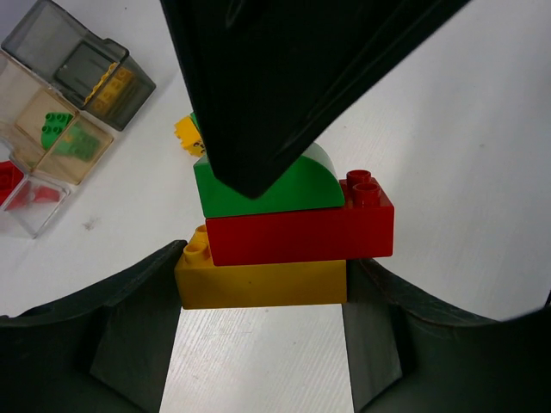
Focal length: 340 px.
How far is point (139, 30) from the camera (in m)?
0.433
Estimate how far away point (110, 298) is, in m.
0.085
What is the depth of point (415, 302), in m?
0.082
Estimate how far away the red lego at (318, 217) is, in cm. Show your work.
Actual size ≈ 6.2 cm
Edges: (207, 227), (393, 211)
Apparent size = √((393 - 207)² + (227 - 211)²) = 187 px
Distance = focal length · actual size / apparent size = 340 · 6.2 / 187 = 11.3 cm
